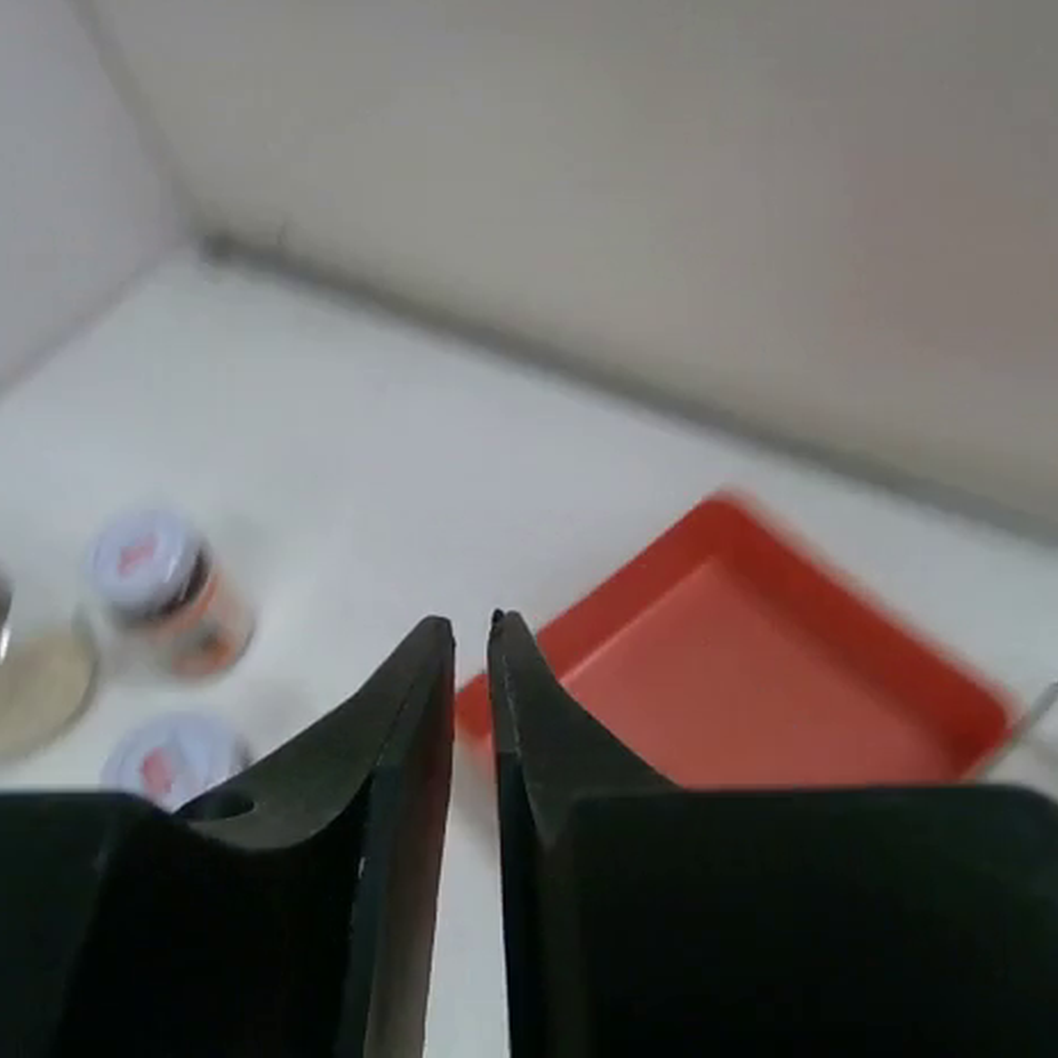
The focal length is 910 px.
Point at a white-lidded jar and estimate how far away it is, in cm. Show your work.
Pixel: (163, 588)
Opposite edges: (118, 518), (220, 671)
Apparent span = √((220 - 118)² + (671 - 518)²) = 184 px
True span ≈ 10.4 cm
Depth = focal length × true span / apparent span = 910 × 10.4 / 184 = 51.4 cm
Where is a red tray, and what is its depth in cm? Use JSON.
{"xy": [725, 656], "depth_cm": 50.1}
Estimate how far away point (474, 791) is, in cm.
47.8
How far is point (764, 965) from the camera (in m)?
0.035
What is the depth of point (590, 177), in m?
0.513
